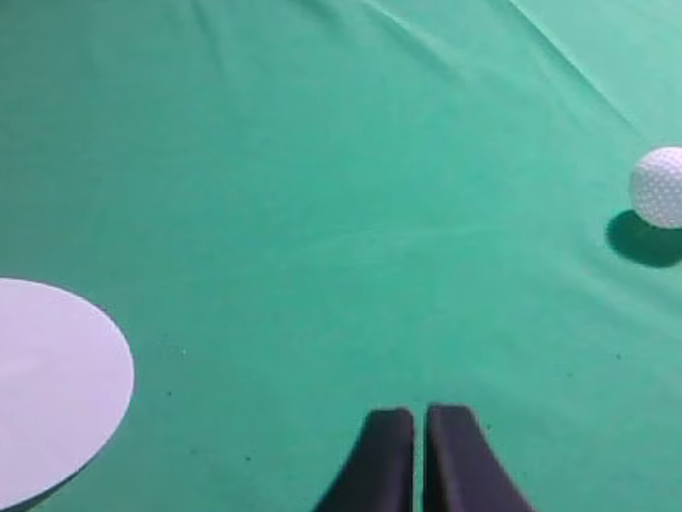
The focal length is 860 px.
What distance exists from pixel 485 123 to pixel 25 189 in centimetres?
25.0

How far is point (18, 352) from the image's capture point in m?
0.353

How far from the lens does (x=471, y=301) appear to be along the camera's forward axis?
0.380m

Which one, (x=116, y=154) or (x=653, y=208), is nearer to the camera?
(x=653, y=208)

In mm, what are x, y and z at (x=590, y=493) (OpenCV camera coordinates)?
(89, 85, 302)

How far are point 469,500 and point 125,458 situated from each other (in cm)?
25.2

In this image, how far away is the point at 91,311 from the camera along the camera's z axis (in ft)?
1.225

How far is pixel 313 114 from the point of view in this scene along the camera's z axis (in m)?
0.506

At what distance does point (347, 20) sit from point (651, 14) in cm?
22.0

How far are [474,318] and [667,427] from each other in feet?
0.297

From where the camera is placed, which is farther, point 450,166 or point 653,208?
point 450,166

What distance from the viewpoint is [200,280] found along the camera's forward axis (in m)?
0.394

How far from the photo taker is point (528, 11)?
61.3cm

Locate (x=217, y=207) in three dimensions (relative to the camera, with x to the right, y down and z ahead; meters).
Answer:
(-0.061, -0.025, 0.437)

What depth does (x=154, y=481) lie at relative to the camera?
311 millimetres

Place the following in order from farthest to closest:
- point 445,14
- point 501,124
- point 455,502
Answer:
1. point 445,14
2. point 501,124
3. point 455,502

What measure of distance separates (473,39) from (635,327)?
0.282 metres

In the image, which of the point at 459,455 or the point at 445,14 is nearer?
the point at 459,455

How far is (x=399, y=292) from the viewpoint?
385mm

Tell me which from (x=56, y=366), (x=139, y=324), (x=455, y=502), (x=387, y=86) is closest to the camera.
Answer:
(x=455, y=502)

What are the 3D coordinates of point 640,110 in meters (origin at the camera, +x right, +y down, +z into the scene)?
(0.179, -0.087, 0.503)

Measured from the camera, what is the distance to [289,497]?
0.305 m
